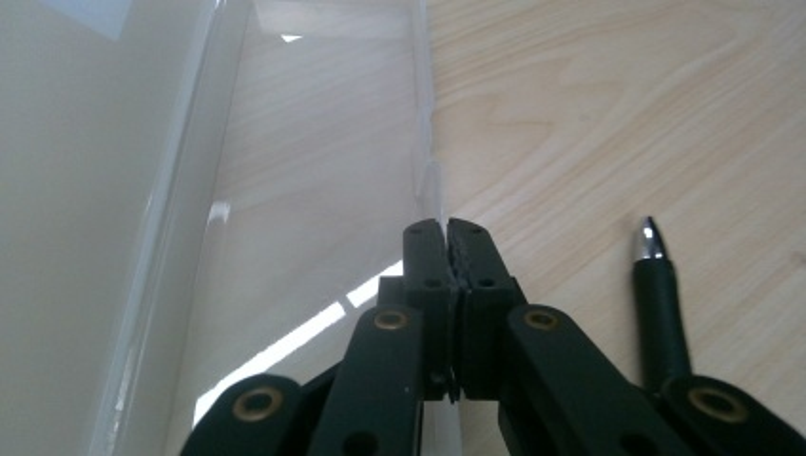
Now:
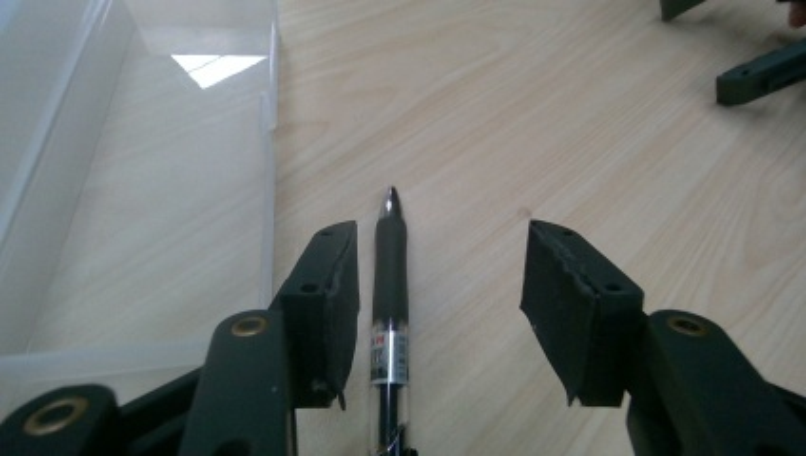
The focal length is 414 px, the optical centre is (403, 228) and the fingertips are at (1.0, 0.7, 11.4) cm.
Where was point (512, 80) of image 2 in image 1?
[759, 80]
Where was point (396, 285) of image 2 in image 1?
[677, 346]
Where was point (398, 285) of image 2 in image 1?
[678, 346]
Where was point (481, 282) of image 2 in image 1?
[759, 348]
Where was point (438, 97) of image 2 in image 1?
[673, 98]
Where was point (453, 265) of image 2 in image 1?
[722, 321]
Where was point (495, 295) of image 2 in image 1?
[778, 367]
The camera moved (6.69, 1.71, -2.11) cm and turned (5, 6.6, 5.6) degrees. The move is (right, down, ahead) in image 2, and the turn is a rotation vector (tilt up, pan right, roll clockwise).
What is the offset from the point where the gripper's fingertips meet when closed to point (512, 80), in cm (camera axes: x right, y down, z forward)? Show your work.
In image 1: (759, 80)
Lens distortion: small
Corrected for the turn = (759, 80) rotated by (-5, -6.6, -5.6) degrees = (663, 102)
Shift in x = 663 - 512 = 151 px
Pixels from centre = 663 - 403 = 260 px
Depth = (focal length · move right - pixels from centre · move ahead) / shift = (414 · 6.69 - 260 · (-2.11)) / 151 = (2769.66 - (-548.6)) / 151 = 3318.26 / 151 = 22.0 cm
Right of the camera = (x - centre x) · depth / focal length = (512 - 403) · 22.0 / 414 = 5.8 cm
Down from the camera = (y - centre y) · depth / focal length = (80 - 228) · 22.0 / 414 = -7.9 cm
From the fingertips = (right, down, depth) - fingertips = (5.8, -7.9, 22.0) - (1.0, 0.7, 11.4) = (4.8, -8.6, 10.6) cm
Between the fingers? no
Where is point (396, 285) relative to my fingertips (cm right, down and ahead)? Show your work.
In image 1: (677, 346)
Lens distortion: small
Corrected for the turn = (677, 346) rotated by (-5, -6.6, -5.6) degrees = (630, 352)
Shift in x = 630 - 396 = 234 px
Pixels from centre = 630 - 403 = 227 px
Depth = (focal length · move right - pixels from centre · move ahead) / shift = (414 · 6.69 - 227 · (-2.11)) / 234 = (2769.66 - (-478.97)) / 234 = 3248.63 / 234 = 13.9 cm
Right of the camera = (x - centre x) · depth / focal length = (396 - 403) · 13.9 / 414 = -0.2 cm
Down from the camera = (y - centre y) · depth / focal length = (285 - 228) · 13.9 / 414 = 1.9 cm
From the fingertips = (right, down, depth) - fingertips = (-0.2, 1.9, 13.9) - (1.0, 0.7, 11.4) = (-1.2, 1.2, 2.5) cm
Between the fingers? no
